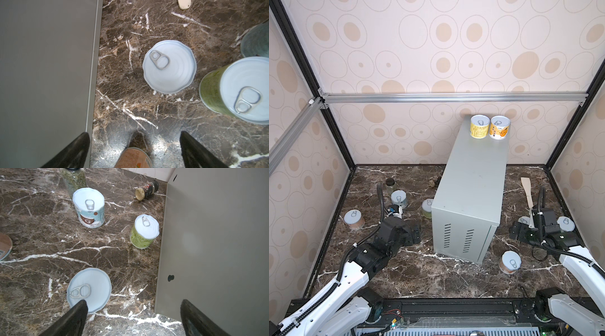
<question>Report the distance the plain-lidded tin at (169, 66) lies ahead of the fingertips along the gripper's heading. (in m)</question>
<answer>0.074 m</answer>
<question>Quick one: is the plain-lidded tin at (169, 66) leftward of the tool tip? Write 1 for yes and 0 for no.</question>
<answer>0</answer>
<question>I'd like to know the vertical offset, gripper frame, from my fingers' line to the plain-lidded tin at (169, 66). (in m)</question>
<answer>0.045 m up</answer>
